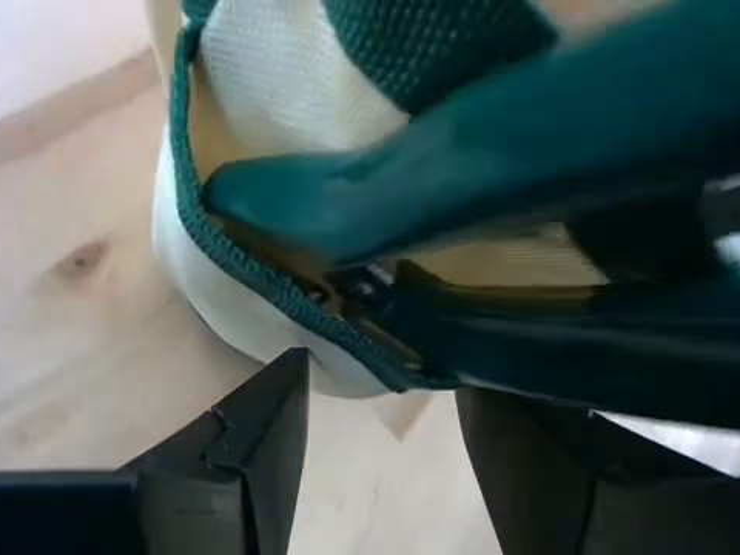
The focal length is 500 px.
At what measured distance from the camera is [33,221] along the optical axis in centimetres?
14.2

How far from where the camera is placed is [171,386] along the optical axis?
6.13 inches

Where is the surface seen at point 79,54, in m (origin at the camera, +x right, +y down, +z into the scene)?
(-0.096, -0.074, 0.159)

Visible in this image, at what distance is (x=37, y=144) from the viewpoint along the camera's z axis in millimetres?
147

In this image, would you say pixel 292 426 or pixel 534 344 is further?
pixel 292 426

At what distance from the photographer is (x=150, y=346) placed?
154mm

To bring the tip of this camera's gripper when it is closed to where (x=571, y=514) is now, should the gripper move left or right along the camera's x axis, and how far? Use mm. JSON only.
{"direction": "right", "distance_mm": 22}

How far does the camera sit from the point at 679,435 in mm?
323

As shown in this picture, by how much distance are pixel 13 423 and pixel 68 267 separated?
0.152 ft

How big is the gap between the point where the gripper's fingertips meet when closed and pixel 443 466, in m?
0.12

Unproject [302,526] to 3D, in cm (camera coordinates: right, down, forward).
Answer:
(-2.4, 8.7, 17.2)

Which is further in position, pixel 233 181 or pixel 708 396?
pixel 233 181

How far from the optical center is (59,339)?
0.14m

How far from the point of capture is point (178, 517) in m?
0.04

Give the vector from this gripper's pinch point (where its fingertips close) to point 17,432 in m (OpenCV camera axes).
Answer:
(-0.100, 0.023, 0.020)

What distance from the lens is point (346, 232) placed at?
6.6cm

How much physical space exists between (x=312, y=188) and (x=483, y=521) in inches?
7.84

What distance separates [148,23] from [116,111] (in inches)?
1.45

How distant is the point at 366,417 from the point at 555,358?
0.468 ft

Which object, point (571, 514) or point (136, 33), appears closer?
point (571, 514)

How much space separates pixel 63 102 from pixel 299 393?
13.2cm

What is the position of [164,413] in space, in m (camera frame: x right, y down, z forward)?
(-0.065, 0.043, 0.153)

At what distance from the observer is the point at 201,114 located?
0.09m

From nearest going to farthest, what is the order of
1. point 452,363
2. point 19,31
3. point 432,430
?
point 452,363 < point 19,31 < point 432,430

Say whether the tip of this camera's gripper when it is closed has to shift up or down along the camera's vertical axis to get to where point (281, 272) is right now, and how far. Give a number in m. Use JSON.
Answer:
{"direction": "up", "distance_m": 0.021}

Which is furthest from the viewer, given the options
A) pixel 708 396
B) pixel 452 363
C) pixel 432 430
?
pixel 432 430

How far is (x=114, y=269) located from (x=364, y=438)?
109mm
